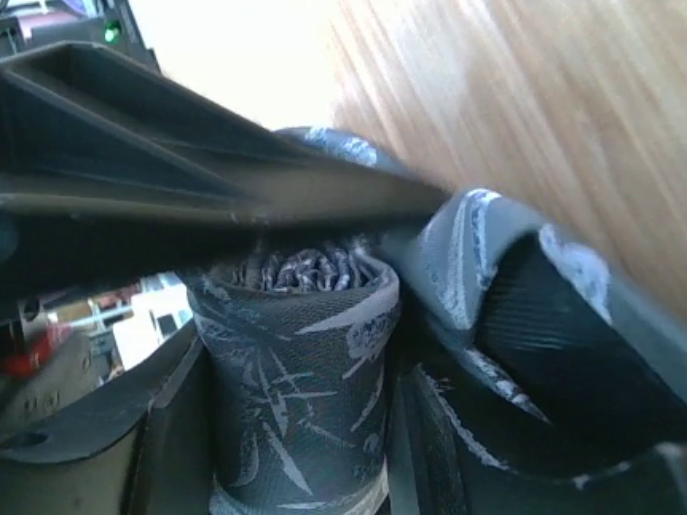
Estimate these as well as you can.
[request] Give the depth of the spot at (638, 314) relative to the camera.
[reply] I'd say 7.3 cm.
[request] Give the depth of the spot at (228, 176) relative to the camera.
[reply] I'd say 9.7 cm.
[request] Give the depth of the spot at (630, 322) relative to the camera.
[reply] I'd say 7.4 cm.
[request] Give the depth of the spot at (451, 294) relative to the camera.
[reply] I'd say 10.2 cm.
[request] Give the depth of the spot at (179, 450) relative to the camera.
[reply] I'd say 7.9 cm.
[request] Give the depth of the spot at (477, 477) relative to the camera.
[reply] I'd say 6.0 cm.
